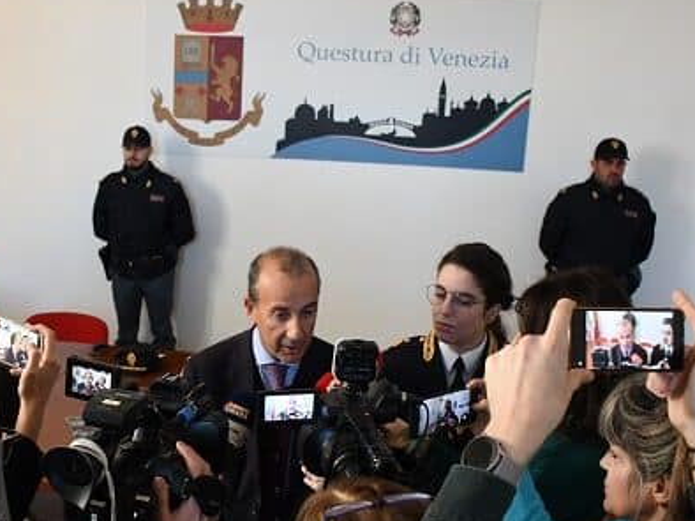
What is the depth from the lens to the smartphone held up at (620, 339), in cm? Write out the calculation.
Edge pixels: (569, 343), (685, 342)
Physical span across the view ≈ 13.3 cm
Apparent span = √((685 − 569)² + (343 − 342)²) = 116 px
Focal length ≈ 860 px
Distance from the camera = focal length × physical span ÷ apparent span = 860 × 13.3 ÷ 116 = 98.6 cm
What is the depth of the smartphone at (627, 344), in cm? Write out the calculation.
Edge pixels: (569, 343), (685, 343)
Physical span across the view ≈ 13.3 cm
Apparent span = 685 − 569 = 116 px
Distance from the camera = focal length × physical span ÷ apparent span = 860 × 13.3 ÷ 116 = 98.6 cm
